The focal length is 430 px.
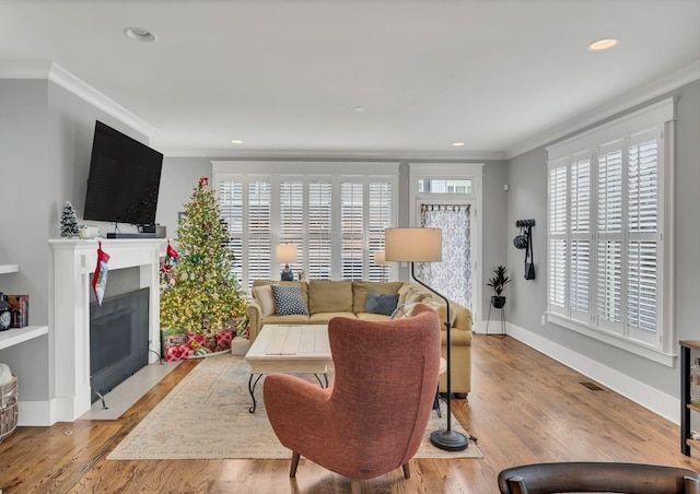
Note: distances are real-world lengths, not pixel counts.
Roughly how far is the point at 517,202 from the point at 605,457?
4.16m

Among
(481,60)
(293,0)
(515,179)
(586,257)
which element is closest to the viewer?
(293,0)

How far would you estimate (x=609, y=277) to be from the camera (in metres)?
4.21

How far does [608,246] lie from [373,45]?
3072mm

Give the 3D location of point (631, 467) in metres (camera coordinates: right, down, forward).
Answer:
(0.69, 0.54, 1.04)

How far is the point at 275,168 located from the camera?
650cm

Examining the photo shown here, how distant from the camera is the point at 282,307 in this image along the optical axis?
5.36m

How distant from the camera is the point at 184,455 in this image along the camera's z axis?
2826 millimetres

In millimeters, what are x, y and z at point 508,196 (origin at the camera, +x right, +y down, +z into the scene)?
(2477, -797, 6672)

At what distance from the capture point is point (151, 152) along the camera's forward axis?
175 inches

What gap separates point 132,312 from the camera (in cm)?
461

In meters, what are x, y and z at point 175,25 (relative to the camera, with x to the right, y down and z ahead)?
(-1.06, -1.35, 2.60)

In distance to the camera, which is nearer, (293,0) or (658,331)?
(293,0)

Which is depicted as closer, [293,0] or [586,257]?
[293,0]

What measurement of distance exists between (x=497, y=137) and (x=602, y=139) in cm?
146

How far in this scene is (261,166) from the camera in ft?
21.3

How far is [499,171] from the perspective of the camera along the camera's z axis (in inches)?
264

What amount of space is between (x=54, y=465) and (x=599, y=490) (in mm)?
3107

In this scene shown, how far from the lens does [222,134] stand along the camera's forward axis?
5.45 meters

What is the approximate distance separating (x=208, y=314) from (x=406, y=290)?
2.56m

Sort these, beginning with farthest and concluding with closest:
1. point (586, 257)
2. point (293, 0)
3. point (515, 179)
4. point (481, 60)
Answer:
point (515, 179), point (586, 257), point (481, 60), point (293, 0)

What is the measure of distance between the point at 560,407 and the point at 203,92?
13.8 feet

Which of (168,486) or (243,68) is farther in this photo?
(243,68)
